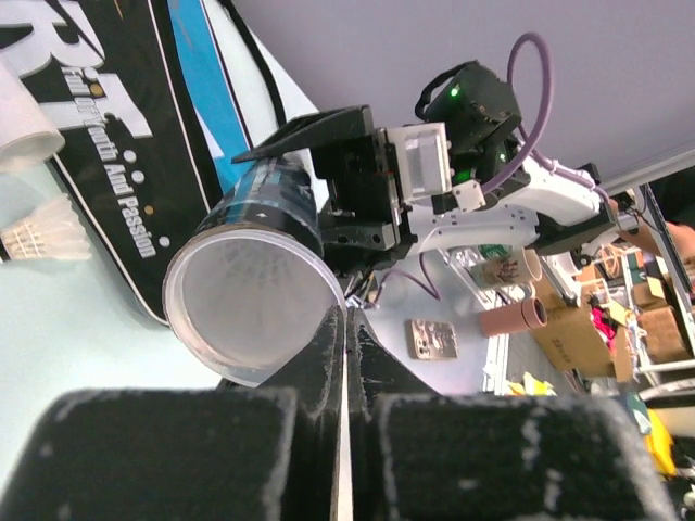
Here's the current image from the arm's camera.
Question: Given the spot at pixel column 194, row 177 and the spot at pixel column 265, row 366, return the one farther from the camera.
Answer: the spot at pixel column 194, row 177

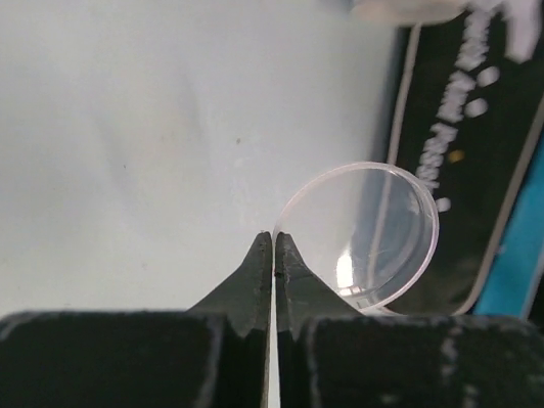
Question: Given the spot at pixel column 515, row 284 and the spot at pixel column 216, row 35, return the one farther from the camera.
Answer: the spot at pixel column 515, row 284

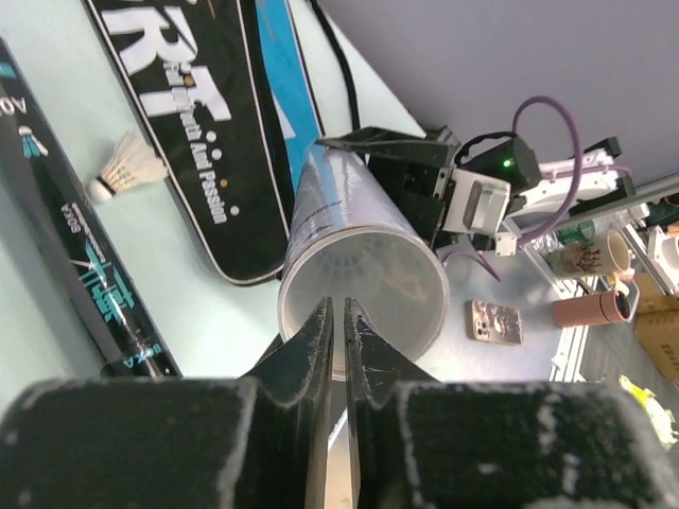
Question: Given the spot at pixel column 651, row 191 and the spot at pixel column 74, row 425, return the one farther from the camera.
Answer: the spot at pixel column 651, row 191

